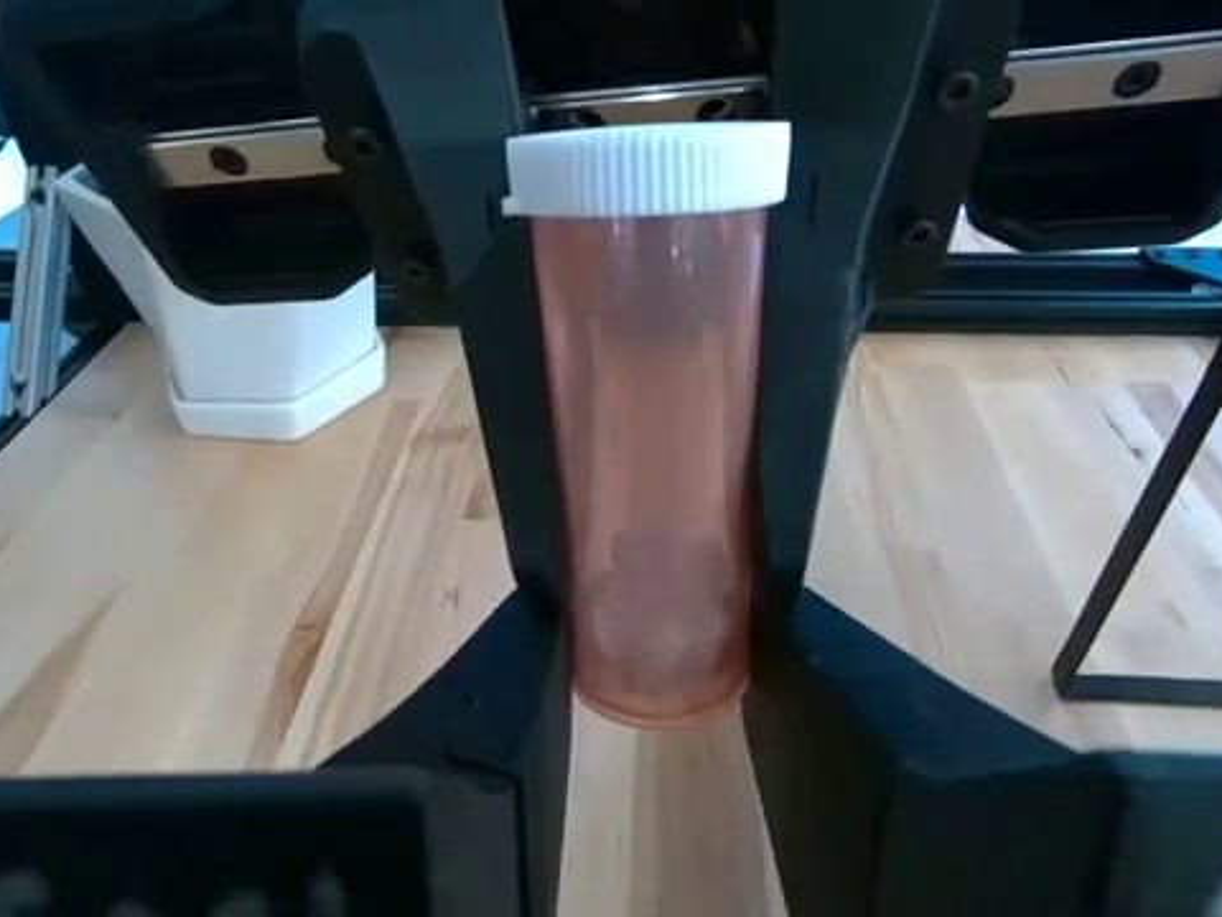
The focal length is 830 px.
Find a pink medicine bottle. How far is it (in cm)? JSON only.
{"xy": [642, 436], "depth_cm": 8.4}
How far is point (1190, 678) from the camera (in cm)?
31.8
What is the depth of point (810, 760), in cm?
7.3
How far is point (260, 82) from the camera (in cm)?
12.4
